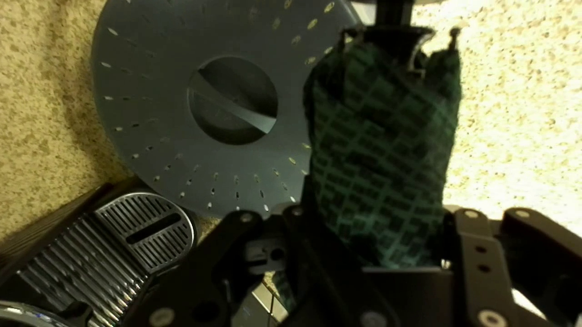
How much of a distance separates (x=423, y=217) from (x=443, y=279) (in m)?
0.026

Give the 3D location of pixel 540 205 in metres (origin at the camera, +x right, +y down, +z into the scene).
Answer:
(0.269, 0.045, 0.363)

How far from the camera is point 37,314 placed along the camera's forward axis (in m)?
0.193

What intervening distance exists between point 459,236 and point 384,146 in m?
0.035

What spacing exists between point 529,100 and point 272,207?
10.36 inches

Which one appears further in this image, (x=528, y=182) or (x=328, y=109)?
(x=528, y=182)

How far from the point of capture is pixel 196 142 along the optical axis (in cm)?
25.9

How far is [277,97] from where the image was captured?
0.792ft

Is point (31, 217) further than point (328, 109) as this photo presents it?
Yes

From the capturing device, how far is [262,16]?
0.719 feet

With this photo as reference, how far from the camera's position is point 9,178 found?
1.223ft

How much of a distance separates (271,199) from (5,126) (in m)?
0.298

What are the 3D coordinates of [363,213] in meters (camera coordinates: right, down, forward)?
(0.023, 0.016, 0.111)

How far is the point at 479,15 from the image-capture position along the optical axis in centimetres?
28.8

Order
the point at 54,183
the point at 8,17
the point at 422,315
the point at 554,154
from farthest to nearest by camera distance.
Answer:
the point at 54,183
the point at 554,154
the point at 8,17
the point at 422,315

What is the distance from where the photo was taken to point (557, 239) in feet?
0.343

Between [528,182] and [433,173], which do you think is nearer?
[433,173]

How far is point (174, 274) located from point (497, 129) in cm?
34.0

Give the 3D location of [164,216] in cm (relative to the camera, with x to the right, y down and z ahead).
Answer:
(-12.2, 4.9, 31.7)

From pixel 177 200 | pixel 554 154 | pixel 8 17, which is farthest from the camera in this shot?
pixel 554 154

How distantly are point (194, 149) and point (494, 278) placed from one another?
223 mm

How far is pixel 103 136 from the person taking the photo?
13.71 inches

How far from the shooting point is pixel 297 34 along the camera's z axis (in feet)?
0.731
